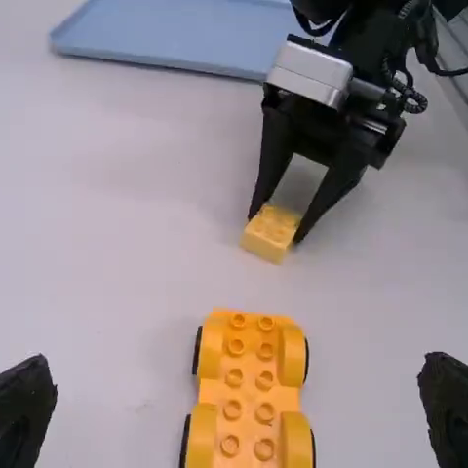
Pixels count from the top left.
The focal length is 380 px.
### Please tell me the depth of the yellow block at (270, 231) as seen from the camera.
26.9cm.

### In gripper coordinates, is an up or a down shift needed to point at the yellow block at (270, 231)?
Down.

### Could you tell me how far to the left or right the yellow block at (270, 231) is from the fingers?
Right by 2.3cm.

